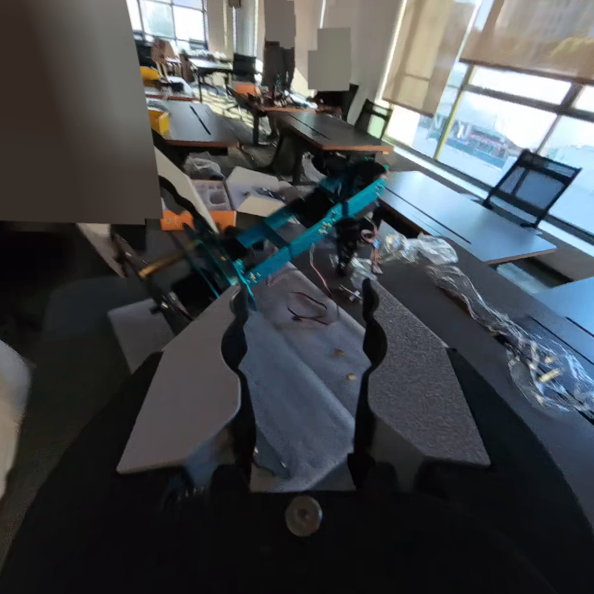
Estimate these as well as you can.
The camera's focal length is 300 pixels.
### Depth to the surface at (212, 69), please. (Unit: feet) Number only.
16.7

### the depth at the surface at (507, 94)? (Unit: feet) Number only.
10.3

### Estimate the camera's range to the surface at (294, 355). (Unit: feet) Number only.
1.2

### Is it the surface at (472, 447) or the surface at (590, 280) that's closer to the camera?
surface at (472, 447)

### what is distance of the surface at (430, 100) to the camera
(Unit: feet) Number only.
12.7

### What is the true 3D distance from the surface at (507, 94) to the surface at (212, 69)? (Unit: feet) Number only.
14.3

